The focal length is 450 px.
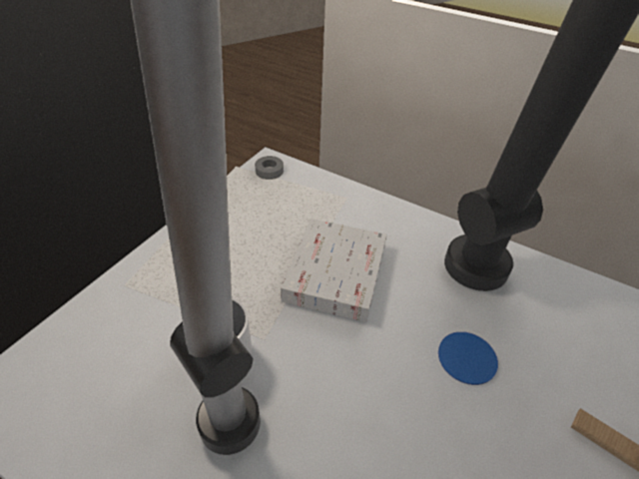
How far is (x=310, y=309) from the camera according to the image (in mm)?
714

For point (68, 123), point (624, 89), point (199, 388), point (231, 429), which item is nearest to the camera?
point (199, 388)

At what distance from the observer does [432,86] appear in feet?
3.38

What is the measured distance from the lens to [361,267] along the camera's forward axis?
0.73m

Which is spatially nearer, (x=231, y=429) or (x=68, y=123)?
(x=231, y=429)

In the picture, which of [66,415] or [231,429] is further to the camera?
[66,415]

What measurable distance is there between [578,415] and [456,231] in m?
0.37

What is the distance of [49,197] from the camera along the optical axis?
97.5 cm

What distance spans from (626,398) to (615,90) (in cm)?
56.9

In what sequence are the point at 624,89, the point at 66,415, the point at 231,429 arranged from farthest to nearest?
1. the point at 624,89
2. the point at 66,415
3. the point at 231,429

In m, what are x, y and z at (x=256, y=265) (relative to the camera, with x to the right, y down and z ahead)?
(-0.110, 0.046, 0.776)

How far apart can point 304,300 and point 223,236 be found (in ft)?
1.25

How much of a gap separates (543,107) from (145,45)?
469 mm

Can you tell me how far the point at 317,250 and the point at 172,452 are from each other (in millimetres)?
365

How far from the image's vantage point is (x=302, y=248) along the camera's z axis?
0.76 metres

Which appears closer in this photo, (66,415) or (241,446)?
(241,446)

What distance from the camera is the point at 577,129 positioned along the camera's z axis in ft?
3.03

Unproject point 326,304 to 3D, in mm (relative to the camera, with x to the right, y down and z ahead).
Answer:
(12, 102, 694)

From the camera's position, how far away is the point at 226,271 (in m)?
0.37

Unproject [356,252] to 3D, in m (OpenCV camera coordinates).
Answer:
(0.064, 0.023, 0.756)

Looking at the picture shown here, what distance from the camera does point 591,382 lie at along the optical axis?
2.093 feet

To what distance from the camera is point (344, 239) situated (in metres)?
0.78

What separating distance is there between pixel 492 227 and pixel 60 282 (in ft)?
3.27
